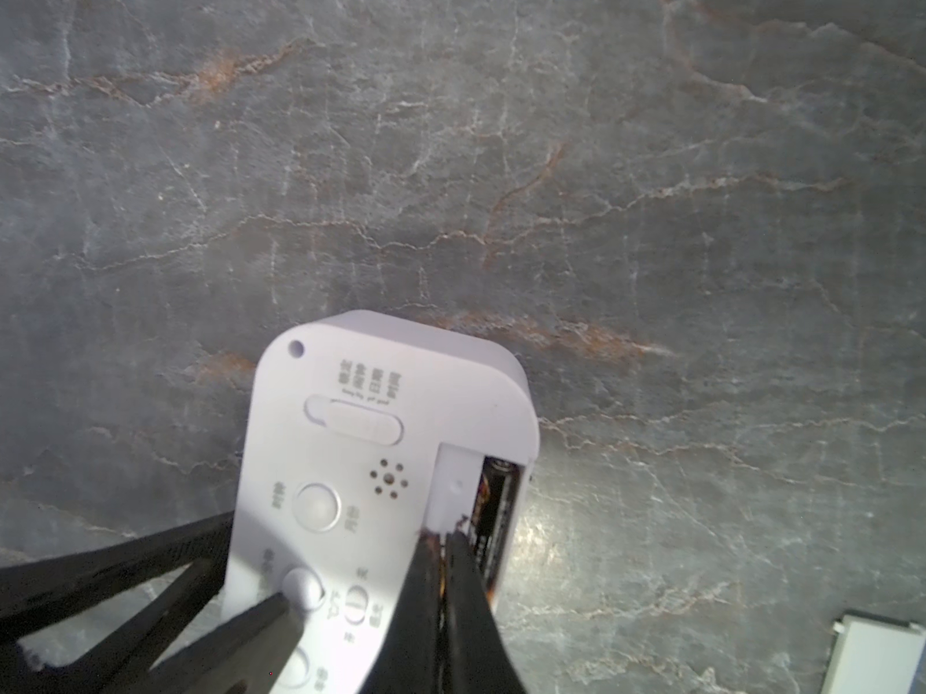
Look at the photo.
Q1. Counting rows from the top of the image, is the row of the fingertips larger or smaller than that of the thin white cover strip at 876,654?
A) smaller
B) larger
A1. A

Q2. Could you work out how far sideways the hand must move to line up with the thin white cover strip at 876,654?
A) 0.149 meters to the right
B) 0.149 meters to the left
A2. A

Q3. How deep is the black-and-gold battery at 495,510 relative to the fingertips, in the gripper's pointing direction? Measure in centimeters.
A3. 0.7 centimeters

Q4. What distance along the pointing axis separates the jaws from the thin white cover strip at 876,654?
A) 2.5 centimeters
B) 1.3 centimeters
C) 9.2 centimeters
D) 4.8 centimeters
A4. B

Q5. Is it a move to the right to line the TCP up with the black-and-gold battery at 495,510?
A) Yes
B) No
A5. A

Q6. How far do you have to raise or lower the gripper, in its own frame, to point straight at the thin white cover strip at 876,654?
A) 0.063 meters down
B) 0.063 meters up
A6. A

